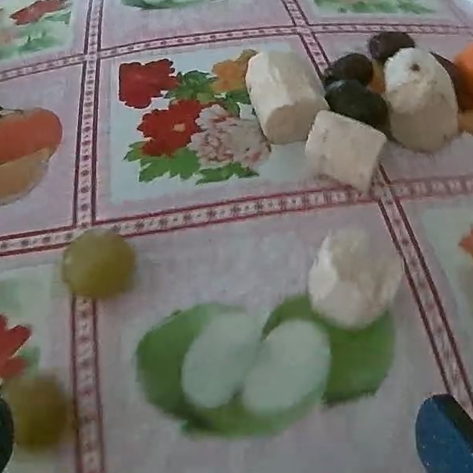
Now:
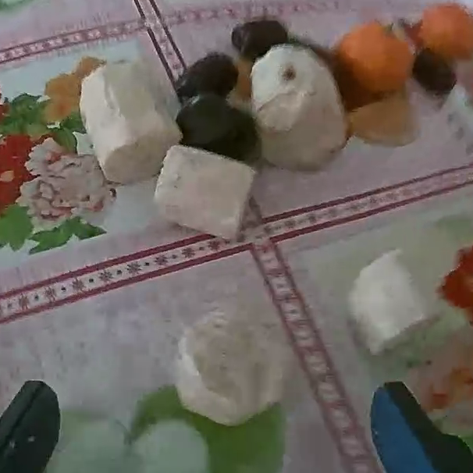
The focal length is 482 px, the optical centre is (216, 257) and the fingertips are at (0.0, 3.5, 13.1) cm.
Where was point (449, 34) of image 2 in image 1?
out of view
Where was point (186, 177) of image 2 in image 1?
[332, 133]
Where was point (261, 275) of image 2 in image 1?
[385, 222]
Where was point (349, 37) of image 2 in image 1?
[466, 51]
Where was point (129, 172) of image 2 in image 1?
[285, 131]
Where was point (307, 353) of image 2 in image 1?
[419, 288]
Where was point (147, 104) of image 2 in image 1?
[303, 81]
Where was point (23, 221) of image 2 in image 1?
[192, 160]
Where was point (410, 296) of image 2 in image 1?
out of view
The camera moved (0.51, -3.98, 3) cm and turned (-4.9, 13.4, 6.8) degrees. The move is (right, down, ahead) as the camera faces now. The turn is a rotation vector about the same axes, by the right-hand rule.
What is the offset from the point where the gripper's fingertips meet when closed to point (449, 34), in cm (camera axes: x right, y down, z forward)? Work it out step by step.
Same point in image 1: out of view, so can't triangulate
Depth by eye ≈ 20.7 cm
Right of the camera ≈ 12.0 cm
Down from the camera ≈ -11.4 cm
From the fingertips = (right, down, depth) − fingertips = (12.0, -11.4, 20.7) − (0.0, 3.5, 13.1) = (12.0, -14.9, 7.6) cm
Between the fingers? no
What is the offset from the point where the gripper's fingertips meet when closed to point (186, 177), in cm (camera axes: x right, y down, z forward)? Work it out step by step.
Same point in image 1: (332, 133)
Lens distortion: small
Without the rotation = (332, 133) rotated by (4.9, -13.4, -6.8) degrees = (201, 85)
Shift in y = 85 − 177 = -92 px
Pixels from centre = 85 − 257 = -172 px
Depth = (focal length × move down − pixels from centre × move ahead) / shift = (482 × (-3.98) − (-172) × 3) / (-92) = (-1918.36 − (-516)) / (-92) = -1402.36 / (-92) = 15.2 cm
Right of the camera = (x − centre x) × depth / focal length = (186 − 216) × 15.2 / 482 = -0.9 cm
Down from the camera = (y − centre y) × depth / focal length = (177 − 257) × 15.2 / 482 = -2.5 cm
From the fingertips = (right, down, depth) − fingertips = (-0.9, -2.5, 15.2) − (0.0, 3.5, 13.1) = (-0.9, -6.0, 2.1) cm
Between the fingers? no
